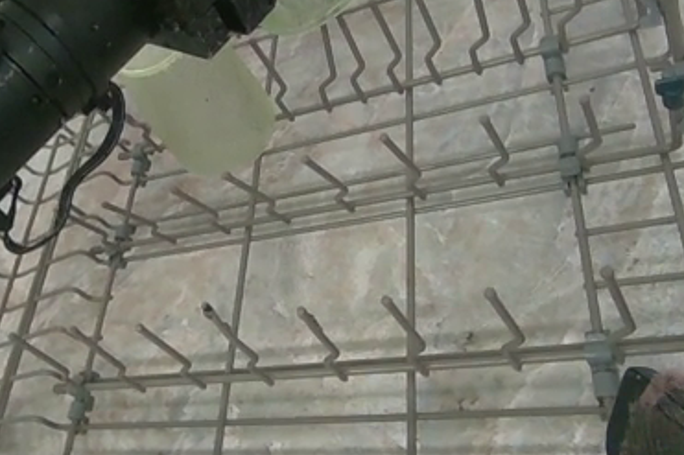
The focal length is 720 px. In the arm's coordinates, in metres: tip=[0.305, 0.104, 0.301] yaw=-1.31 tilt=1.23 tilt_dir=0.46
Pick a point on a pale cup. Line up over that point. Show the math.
Pale cup: at (200, 113)
Going straight down, the gripper lands: below the picture
Offset right in the picture ~ -0.138 m
Offset up in the picture ~ 0.274 m
Picture right, in the arm's axes = (cos(yaw), sin(yaw)) = (cos(-1.31), sin(-1.31)) = (0.258, -0.966)
Picture up, in the arm's axes = (-sin(yaw), cos(yaw)) = (0.966, 0.258)
Move = offset right * picture right + offset up * picture up = -0.138 * (0.258, -0.966) + 0.274 * (0.966, 0.258) = (0.229, 0.204) m
Target = tip + move = (0.305, 0.104) + (0.229, 0.204) = (0.534, 0.308) m
Distance to move = sqrt(0.229**2 + 0.204**2) = 0.307 m
Already lined up (within 0.02 m)? 0.307 >= 0.02, so no
